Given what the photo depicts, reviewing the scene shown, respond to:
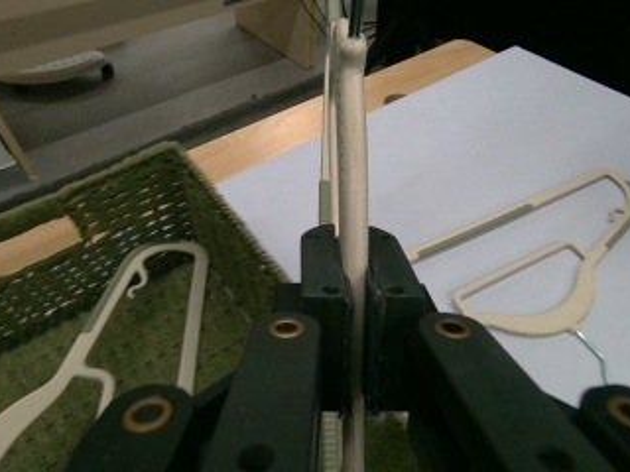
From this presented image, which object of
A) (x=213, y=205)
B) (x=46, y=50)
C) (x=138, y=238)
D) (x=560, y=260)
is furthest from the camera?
(x=46, y=50)

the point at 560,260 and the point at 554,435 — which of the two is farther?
the point at 560,260

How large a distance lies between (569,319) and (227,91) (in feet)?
5.17

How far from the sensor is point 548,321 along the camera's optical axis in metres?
0.37

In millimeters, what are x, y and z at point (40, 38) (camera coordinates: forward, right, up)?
(1158, -766, 552)

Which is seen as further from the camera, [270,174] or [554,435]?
[270,174]

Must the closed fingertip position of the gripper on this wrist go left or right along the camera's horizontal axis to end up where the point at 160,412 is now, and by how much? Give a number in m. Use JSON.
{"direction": "left", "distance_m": 0.027}

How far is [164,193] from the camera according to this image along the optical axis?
0.34m

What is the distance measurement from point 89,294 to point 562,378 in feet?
1.28

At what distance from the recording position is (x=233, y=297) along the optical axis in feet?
1.21

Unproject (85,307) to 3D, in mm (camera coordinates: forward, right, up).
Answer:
(353, -193, -61)

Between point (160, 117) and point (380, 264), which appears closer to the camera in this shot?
point (380, 264)

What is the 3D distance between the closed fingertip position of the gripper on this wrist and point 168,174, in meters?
0.26

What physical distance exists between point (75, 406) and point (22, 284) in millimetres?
98

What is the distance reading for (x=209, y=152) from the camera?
53.4 centimetres

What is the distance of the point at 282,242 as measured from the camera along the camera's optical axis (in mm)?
417

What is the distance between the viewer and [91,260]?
33.5 centimetres

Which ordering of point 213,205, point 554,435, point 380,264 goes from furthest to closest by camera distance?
point 213,205, point 380,264, point 554,435

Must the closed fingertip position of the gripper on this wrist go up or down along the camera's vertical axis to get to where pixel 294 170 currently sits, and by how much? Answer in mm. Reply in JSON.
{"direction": "up", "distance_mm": 83}

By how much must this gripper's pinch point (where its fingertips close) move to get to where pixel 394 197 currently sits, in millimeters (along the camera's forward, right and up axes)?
(350, 80, 49)

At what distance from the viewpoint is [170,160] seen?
327mm

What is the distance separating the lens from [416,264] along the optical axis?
1.333 ft

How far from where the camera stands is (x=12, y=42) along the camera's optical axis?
3.684 ft

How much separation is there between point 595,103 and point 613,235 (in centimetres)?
26.2

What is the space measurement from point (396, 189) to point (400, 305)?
405 millimetres

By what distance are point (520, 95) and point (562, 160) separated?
0.14m

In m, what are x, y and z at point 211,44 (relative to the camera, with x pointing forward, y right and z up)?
(1.941, -0.475, 0.882)
